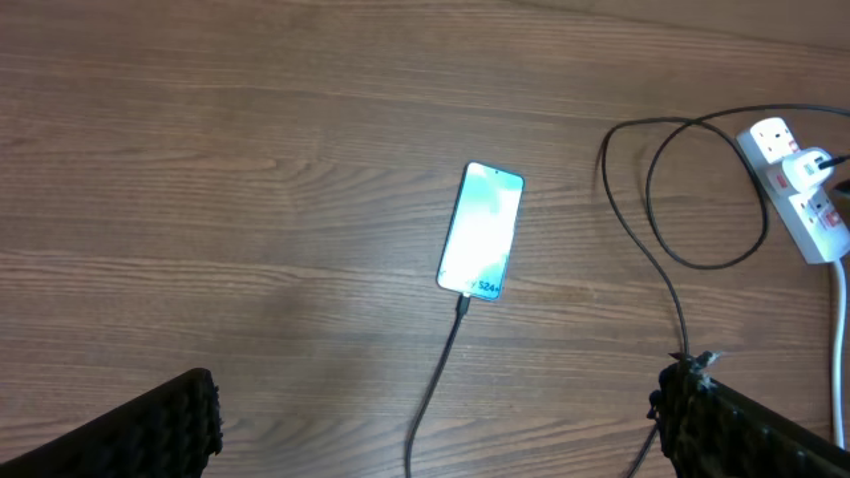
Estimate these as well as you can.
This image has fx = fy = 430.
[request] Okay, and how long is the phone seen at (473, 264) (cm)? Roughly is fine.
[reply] 16 cm
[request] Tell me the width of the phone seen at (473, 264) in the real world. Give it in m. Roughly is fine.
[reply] 0.07 m
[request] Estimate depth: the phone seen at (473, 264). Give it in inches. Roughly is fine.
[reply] 20 in
